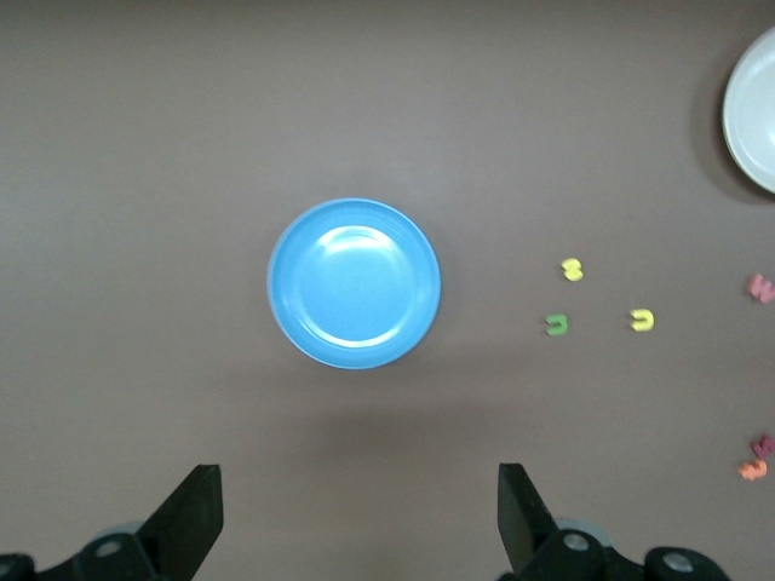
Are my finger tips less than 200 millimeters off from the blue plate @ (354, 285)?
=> No
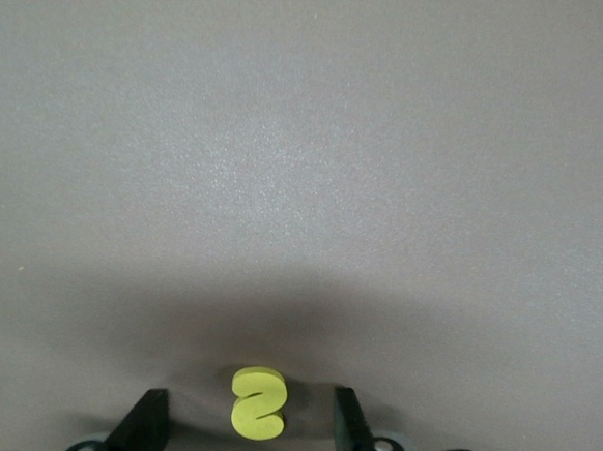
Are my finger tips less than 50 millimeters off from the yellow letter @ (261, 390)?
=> Yes
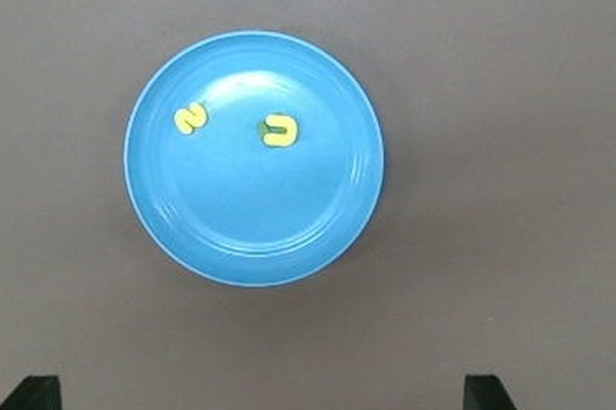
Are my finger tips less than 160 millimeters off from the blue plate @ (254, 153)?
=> No
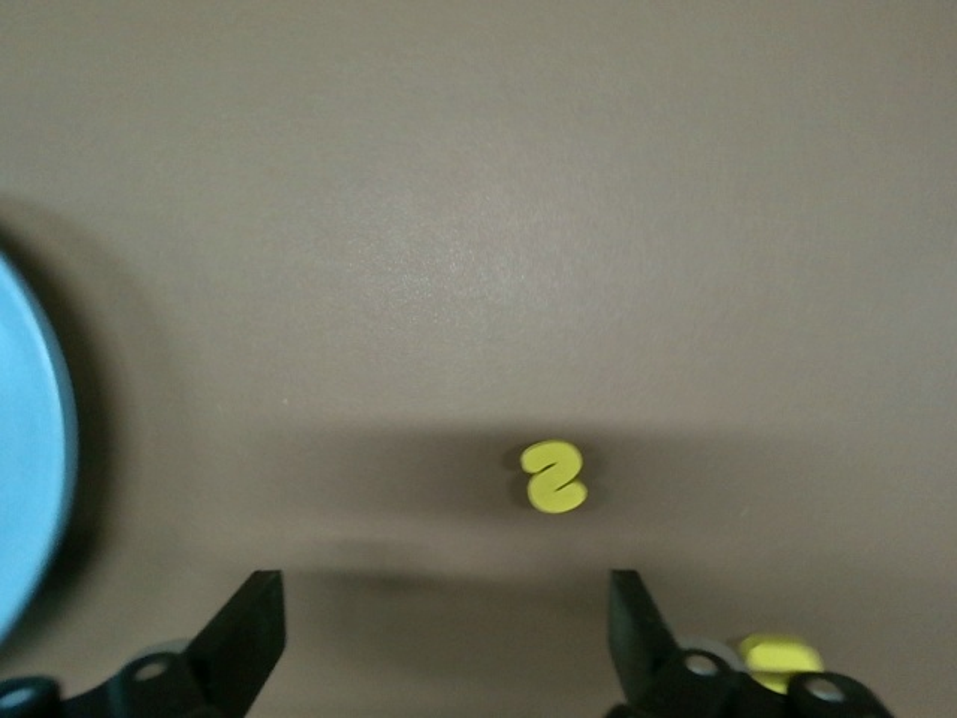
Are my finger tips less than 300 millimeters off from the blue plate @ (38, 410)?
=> Yes
